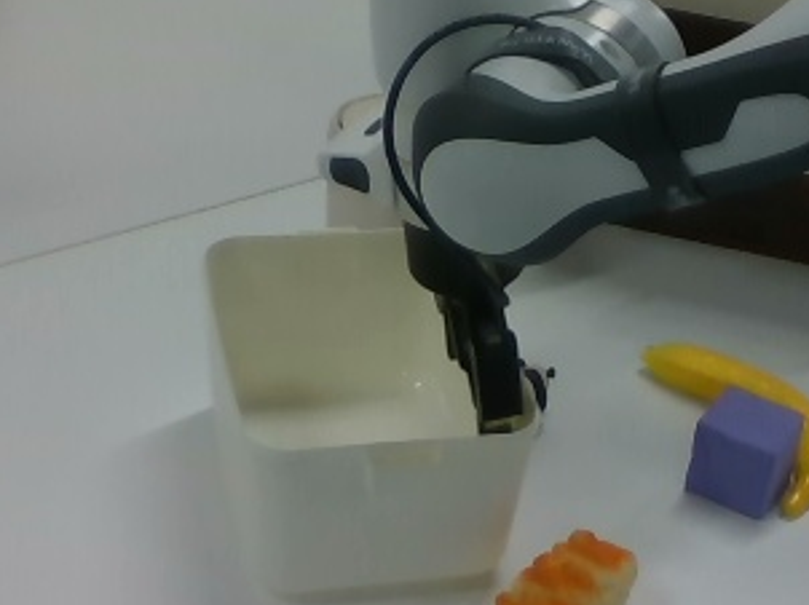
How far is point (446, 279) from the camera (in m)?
0.982
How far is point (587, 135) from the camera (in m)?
0.754
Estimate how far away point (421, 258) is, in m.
0.983
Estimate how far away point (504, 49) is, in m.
0.830
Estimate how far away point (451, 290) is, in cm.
98.6
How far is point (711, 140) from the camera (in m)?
0.727
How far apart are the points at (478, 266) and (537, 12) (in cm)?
18.0
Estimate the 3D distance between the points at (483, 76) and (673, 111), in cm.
11.7
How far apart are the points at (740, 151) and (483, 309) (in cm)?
29.8
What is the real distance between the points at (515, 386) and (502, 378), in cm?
1.1
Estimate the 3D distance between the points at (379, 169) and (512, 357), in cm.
13.8
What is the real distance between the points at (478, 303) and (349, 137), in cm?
12.7
